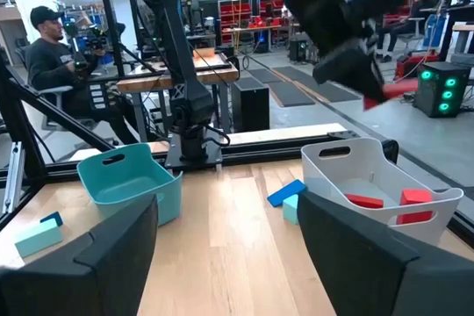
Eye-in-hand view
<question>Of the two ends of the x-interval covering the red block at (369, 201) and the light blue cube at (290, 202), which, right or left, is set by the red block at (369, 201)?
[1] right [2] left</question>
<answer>[1]</answer>
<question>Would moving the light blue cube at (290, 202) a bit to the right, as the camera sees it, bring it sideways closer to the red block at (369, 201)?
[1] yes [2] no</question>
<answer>[1]</answer>
